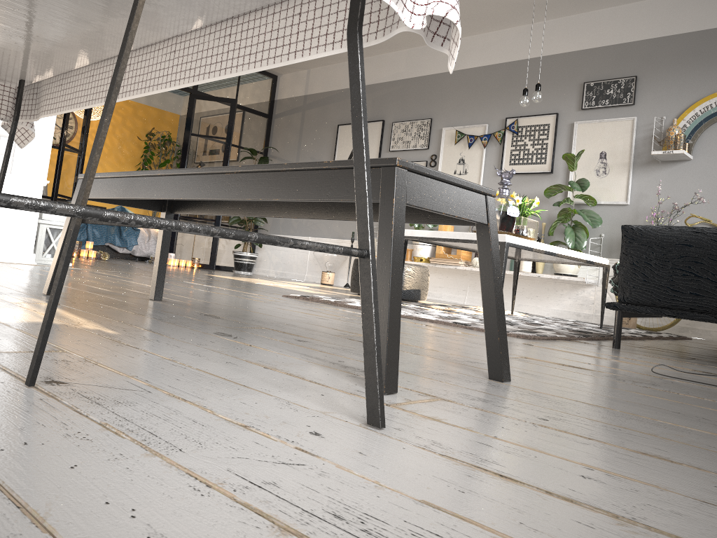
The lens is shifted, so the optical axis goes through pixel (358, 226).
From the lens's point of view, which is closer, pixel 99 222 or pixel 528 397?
pixel 99 222

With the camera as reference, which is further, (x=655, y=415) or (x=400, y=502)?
(x=655, y=415)

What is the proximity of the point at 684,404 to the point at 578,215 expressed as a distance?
4658mm

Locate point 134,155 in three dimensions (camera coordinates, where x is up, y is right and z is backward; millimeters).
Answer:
(1206, -3812, -10557)

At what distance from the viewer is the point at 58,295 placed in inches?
34.2

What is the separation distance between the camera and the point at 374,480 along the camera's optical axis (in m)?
0.67

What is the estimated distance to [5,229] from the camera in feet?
13.7

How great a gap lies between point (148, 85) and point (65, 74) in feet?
1.92

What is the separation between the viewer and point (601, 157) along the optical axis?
19.0 ft

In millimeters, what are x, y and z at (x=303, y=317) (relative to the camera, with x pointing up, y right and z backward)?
(-383, -231, -2605)

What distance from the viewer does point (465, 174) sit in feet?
22.2

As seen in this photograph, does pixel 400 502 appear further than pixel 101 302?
No

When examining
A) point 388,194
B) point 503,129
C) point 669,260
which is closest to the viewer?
point 388,194

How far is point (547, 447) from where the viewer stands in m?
0.89

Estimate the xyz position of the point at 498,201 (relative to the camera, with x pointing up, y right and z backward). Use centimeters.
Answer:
(14, 79, -349)

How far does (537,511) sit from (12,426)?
58 cm

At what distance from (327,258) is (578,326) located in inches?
149

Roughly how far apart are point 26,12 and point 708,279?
8.65 ft

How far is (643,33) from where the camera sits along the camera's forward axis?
5684 mm

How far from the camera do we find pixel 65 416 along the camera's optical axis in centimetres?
77

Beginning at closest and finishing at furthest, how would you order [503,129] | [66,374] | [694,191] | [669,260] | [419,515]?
[419,515] < [66,374] < [669,260] < [694,191] < [503,129]

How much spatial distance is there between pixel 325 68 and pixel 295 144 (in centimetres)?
115

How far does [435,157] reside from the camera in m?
7.10
